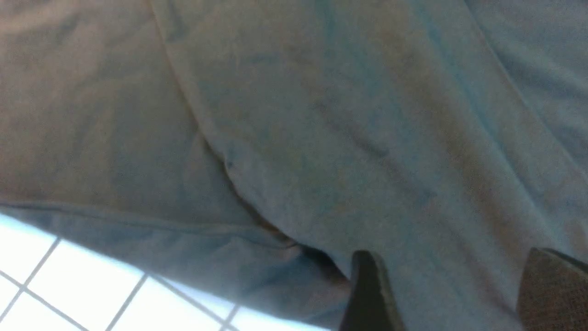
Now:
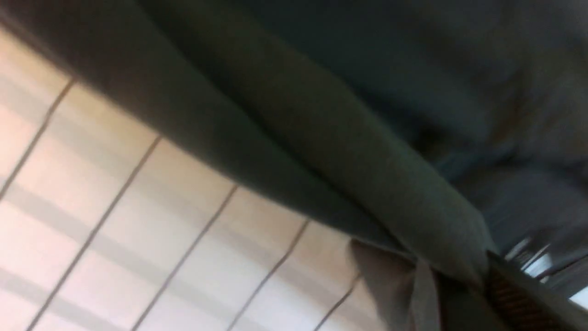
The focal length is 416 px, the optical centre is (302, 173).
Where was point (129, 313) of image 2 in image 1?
out of view
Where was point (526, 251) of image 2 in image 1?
out of view
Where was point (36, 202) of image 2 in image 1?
out of view
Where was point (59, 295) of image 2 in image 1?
out of view
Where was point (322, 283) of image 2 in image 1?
out of view
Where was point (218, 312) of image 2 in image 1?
out of view
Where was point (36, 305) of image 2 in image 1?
out of view
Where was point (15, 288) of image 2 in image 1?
out of view
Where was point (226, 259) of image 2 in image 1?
out of view
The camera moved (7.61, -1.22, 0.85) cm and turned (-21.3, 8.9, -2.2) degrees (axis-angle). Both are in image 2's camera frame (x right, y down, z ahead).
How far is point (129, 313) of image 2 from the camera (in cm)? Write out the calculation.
Match in image 1: out of view, so can't triangulate
Depth ≈ 23.7 cm
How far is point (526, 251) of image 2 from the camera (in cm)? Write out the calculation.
Match in image 1: out of view, so can't triangulate
Depth ≈ 28.4 cm
